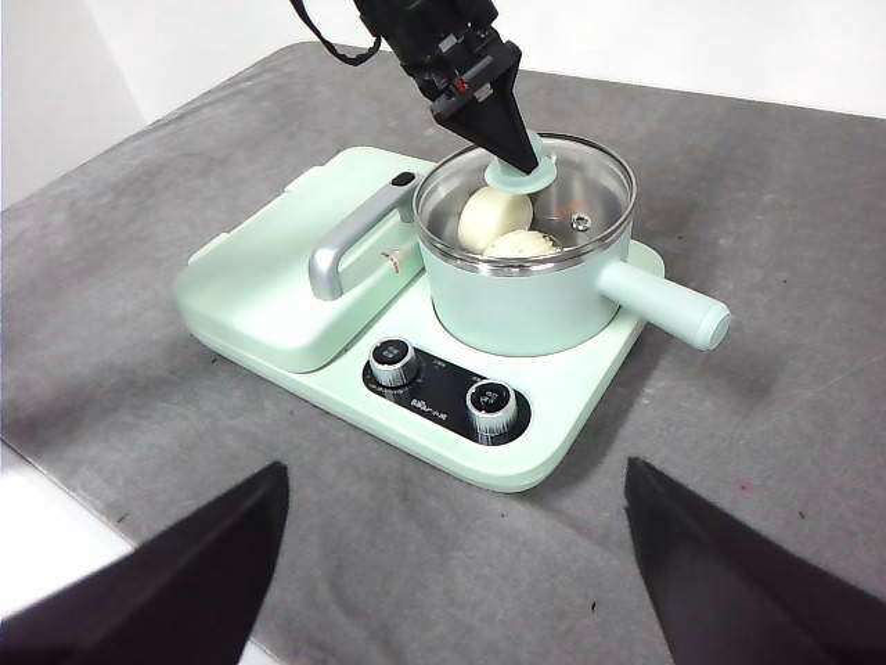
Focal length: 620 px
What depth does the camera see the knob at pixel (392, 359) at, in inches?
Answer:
17.4 inches
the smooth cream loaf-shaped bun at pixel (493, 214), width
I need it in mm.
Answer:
39 millimetres
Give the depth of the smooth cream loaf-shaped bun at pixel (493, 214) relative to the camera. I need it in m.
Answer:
0.463 metres
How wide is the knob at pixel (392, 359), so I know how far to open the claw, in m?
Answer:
0.034 metres
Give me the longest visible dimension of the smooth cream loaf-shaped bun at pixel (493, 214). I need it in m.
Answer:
0.058 metres
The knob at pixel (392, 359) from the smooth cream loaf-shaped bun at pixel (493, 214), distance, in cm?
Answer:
13.1 centimetres
